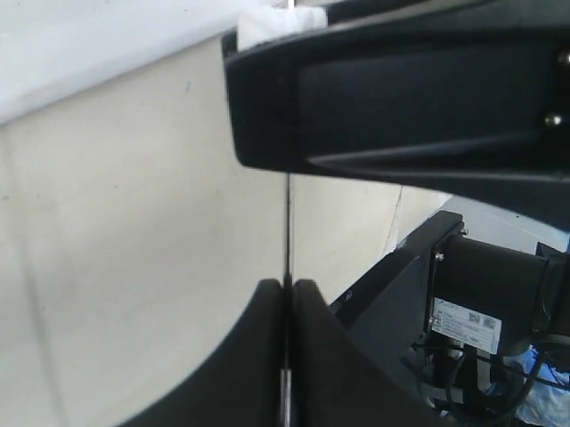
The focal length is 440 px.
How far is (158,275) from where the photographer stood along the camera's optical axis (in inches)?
7.21

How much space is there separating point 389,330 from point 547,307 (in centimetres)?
13.1

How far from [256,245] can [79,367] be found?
10.0 centimetres

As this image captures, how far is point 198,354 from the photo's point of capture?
210 millimetres

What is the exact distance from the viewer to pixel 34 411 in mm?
151

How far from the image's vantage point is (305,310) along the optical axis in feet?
0.316

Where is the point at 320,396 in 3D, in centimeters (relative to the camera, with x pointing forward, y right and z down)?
(6.6, 0.5, 3.0)

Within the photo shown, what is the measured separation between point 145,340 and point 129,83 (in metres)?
0.104

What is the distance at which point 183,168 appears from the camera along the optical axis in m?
0.184

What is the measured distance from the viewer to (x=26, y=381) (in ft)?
0.482

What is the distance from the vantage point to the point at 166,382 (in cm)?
19.8

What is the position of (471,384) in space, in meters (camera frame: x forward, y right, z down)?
(1.594, 0.676, 0.688)

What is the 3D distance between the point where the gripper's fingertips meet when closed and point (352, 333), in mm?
277

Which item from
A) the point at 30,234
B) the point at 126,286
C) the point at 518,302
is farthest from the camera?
the point at 518,302

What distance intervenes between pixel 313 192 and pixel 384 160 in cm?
18.6

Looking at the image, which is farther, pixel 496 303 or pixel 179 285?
pixel 496 303

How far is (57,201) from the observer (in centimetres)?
14.5

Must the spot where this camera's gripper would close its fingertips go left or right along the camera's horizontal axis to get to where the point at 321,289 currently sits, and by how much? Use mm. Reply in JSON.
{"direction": "right", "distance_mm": 24}

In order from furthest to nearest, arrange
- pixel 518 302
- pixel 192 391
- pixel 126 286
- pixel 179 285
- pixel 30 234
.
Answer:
1. pixel 518 302
2. pixel 179 285
3. pixel 126 286
4. pixel 30 234
5. pixel 192 391

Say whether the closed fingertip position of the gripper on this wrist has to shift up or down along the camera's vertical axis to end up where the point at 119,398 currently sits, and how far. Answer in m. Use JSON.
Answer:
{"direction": "down", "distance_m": 0.051}

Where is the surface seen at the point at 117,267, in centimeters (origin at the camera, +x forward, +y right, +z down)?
(16.7, -6.3, 2.8)

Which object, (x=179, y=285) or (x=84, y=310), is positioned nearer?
(x=84, y=310)

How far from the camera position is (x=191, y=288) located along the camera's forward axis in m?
0.199

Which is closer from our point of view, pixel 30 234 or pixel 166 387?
pixel 30 234

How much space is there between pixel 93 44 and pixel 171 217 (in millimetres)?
73

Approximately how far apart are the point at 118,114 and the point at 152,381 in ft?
0.375

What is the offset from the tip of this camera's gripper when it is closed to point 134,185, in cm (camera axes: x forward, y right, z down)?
(4.7, -5.8, -3.5)
